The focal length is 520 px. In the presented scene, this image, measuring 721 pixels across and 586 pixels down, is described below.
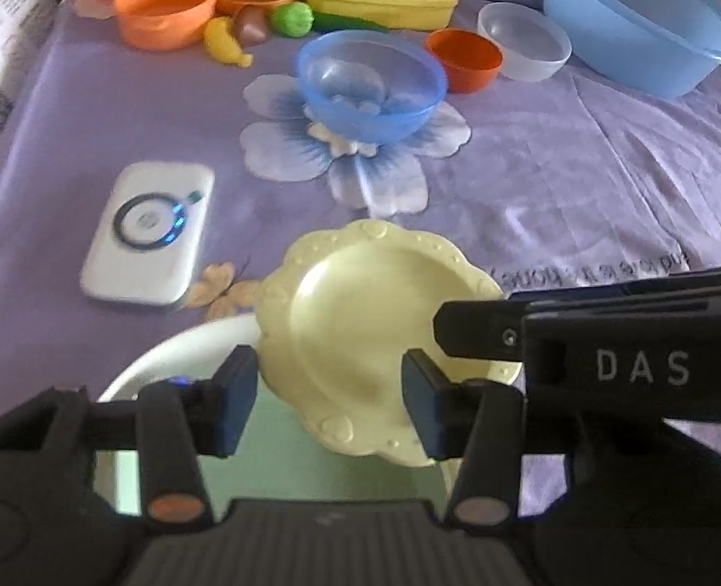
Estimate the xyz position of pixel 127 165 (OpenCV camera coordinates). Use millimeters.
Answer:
(-155, -82, 313)

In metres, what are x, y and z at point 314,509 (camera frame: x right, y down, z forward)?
(-0.006, 0.029, 0.065)

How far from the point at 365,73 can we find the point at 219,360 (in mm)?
261

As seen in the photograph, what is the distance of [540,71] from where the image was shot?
1.347ft

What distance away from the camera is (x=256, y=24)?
400mm

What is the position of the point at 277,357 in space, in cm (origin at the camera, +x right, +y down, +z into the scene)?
(-2.6, 2.1, 16.5)

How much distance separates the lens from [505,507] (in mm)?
66

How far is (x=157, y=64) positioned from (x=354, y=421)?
352 mm

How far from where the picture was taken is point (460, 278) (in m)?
0.190

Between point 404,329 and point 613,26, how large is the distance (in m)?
0.409

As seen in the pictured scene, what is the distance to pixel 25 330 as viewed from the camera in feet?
0.794

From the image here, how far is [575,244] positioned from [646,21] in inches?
9.31

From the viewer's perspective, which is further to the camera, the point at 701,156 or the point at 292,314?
the point at 701,156

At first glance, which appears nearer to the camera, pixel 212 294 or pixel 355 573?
pixel 355 573

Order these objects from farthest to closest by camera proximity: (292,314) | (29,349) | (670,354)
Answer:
(29,349) > (292,314) > (670,354)

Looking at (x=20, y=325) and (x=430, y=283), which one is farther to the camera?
(x=20, y=325)

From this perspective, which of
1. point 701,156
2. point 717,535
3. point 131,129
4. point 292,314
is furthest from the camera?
point 701,156

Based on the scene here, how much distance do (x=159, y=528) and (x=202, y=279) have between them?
22.9cm

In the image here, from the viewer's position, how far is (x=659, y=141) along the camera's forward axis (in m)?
0.423

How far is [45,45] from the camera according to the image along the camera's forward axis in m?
0.375

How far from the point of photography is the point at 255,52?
400 millimetres

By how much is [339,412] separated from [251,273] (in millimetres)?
144

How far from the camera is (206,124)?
34.5cm
